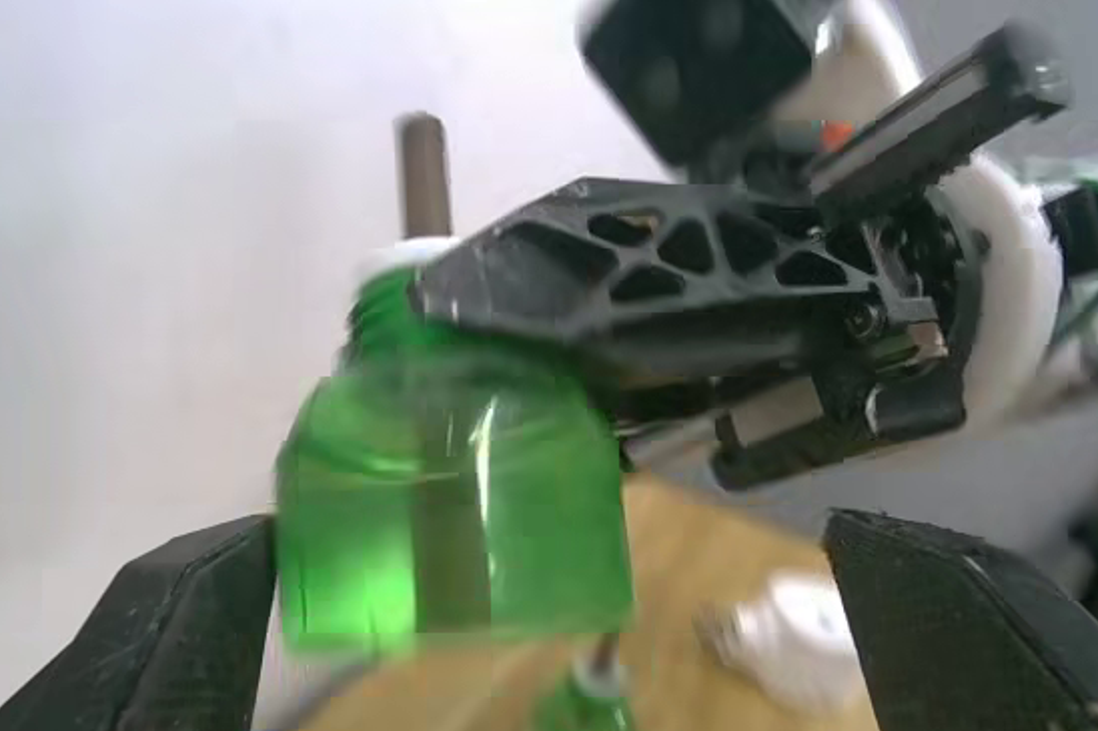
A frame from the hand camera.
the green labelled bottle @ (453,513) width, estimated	1.6 inches
